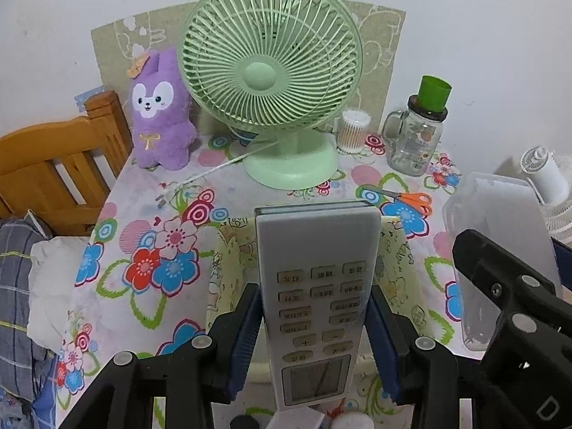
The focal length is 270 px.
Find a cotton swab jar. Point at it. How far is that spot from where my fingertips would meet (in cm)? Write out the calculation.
Where the fingertips would meet: at (310, 290), depth ≈ 13.1 cm
Cotton swab jar: at (352, 131), depth ≈ 48.4 cm
Forward = object depth − fingertip depth = 48.4 − 13.1 = 35.3 cm
Right of the fingertips ≈ 7.7 cm
Down from the fingertips ≈ -19.7 cm
Total distance = √(forward² + right² + down²) = √(35.3² + 7.7² + (-19.7)²) = 41.2 cm
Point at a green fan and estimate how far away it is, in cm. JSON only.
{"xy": [272, 78], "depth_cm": 25.7}
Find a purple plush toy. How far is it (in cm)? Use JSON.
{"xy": [159, 109], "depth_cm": 38.4}
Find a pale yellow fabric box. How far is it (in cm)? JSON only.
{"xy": [401, 265], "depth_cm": 27.2}
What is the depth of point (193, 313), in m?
0.30
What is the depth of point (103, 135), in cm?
43.9
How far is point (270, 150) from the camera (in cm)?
46.9
